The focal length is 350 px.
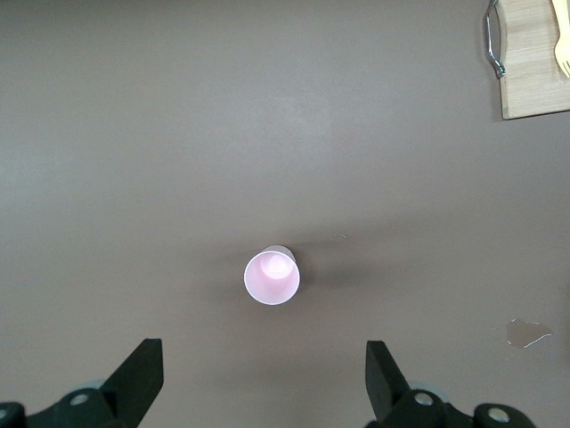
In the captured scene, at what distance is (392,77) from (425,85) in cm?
4.9

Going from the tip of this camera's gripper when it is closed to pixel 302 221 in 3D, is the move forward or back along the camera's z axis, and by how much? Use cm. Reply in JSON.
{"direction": "forward", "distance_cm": 37.4}

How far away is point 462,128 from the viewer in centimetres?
50.7

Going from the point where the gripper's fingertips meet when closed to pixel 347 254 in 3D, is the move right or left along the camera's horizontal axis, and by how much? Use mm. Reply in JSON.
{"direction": "right", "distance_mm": 105}

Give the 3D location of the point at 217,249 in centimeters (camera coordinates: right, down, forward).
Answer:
(-11.2, 5.0, 55.1)

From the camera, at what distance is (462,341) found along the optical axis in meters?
0.553

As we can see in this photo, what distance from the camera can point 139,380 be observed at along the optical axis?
0.126 meters

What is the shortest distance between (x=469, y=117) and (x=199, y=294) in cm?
49.9

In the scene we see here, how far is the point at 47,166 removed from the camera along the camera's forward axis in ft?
1.784

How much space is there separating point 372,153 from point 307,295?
244mm

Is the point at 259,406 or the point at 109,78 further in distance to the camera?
the point at 259,406

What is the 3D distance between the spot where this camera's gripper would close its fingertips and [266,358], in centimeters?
44.5

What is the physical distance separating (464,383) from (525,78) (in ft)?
1.573

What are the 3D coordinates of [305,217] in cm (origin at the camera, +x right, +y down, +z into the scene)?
(2.8, -0.1, 53.7)

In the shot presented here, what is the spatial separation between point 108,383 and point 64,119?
1.798 feet

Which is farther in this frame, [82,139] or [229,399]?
[229,399]

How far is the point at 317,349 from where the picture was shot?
56.7 cm

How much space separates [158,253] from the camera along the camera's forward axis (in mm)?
556

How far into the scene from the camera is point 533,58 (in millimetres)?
480

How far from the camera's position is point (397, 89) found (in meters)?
0.503

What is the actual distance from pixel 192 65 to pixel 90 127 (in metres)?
0.187

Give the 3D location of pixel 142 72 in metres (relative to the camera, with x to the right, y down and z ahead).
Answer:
(-0.220, -0.219, 0.516)

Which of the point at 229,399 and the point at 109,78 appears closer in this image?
the point at 109,78

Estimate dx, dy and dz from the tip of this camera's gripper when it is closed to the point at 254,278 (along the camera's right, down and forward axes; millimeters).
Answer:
(-39, 26, 340)

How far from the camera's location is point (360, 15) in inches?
19.33
